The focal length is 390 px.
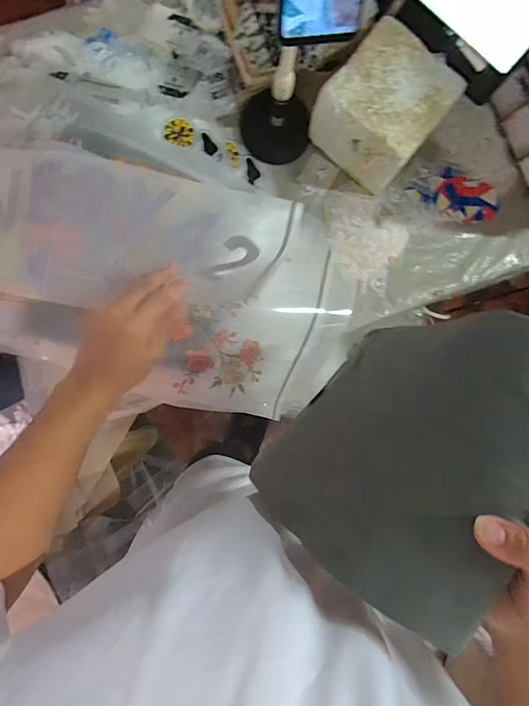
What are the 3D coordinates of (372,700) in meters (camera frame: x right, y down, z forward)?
(0.060, 0.192, 0.217)

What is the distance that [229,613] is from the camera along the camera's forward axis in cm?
23.0

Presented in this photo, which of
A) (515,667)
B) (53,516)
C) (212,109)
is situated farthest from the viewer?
(212,109)

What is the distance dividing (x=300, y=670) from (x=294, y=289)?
44.4 centimetres

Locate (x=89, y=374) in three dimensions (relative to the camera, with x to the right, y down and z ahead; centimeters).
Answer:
(-16.4, 2.0, 36.6)

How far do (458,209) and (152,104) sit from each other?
49.4cm

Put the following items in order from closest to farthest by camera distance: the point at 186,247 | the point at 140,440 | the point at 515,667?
the point at 515,667 < the point at 186,247 < the point at 140,440

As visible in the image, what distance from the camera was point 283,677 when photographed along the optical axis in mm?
204

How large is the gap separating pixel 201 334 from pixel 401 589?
36.5 cm

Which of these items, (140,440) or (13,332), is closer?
(13,332)

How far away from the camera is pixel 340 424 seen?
331 mm

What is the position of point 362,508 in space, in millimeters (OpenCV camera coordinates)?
(70, 112, 282)

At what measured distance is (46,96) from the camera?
1.792 feet

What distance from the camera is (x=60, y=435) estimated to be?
35.6 centimetres

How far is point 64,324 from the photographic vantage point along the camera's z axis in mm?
500

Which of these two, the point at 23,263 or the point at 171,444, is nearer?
the point at 23,263

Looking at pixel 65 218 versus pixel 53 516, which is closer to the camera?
pixel 53 516

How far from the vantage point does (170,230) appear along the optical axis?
47.4cm

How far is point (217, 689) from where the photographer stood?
0.186m

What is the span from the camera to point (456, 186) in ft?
1.992

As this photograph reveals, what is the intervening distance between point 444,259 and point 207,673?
59.6 centimetres

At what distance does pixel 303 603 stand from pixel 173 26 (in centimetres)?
74.5

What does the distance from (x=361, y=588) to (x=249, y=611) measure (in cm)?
8.0
